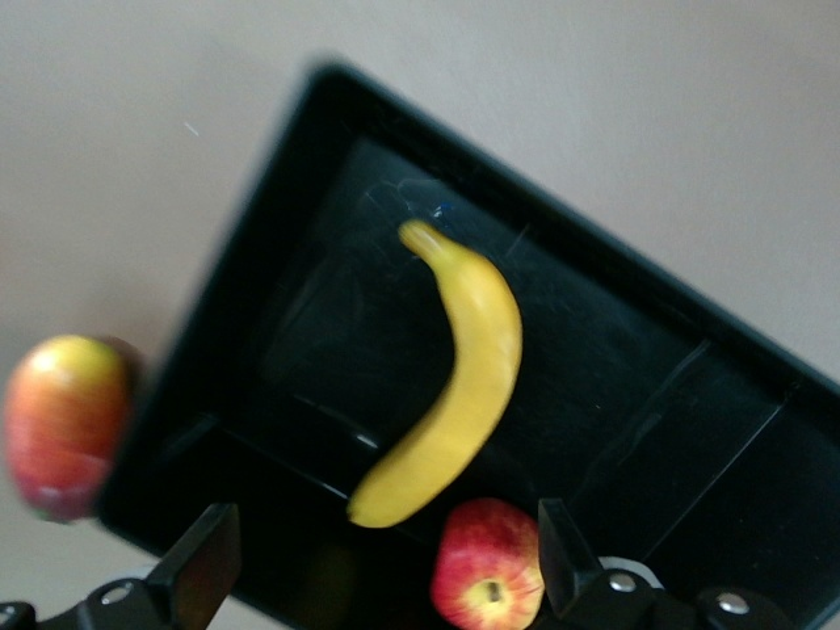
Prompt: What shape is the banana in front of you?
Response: Long and curved

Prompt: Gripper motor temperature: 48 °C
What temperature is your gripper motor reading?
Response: My gripper motor is reading 48 °C.

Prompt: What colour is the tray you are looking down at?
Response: The tray is black.

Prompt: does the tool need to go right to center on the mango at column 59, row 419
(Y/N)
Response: N

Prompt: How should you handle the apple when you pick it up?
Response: Close the gripper gently around its sides so that the apple isn't bruised or dropped.

